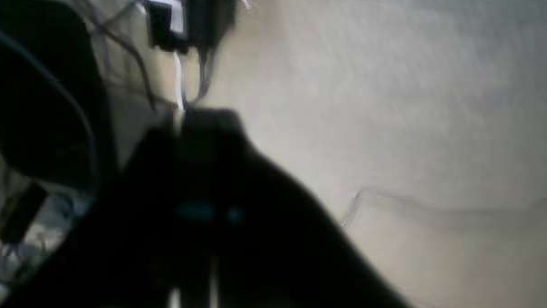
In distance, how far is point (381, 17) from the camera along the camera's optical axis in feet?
1.062

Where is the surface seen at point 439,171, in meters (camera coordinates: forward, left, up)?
(0.378, -0.116, -0.014)

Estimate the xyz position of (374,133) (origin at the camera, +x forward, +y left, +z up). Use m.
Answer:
(0.372, -0.070, 0.014)

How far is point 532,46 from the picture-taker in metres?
0.314

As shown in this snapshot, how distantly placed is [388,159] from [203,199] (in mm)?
306

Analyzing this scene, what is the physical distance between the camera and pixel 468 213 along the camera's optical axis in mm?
393

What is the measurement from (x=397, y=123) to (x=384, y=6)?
8.3 cm

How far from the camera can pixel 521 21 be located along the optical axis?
308mm

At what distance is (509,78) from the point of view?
12.92 inches

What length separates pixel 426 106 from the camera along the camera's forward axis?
1.152ft

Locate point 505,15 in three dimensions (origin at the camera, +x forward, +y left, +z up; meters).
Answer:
(0.308, -0.129, 0.078)

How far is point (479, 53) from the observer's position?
0.324 metres

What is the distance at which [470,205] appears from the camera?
38.8cm

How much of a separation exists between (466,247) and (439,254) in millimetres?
22

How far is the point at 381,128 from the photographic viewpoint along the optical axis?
1.207 feet
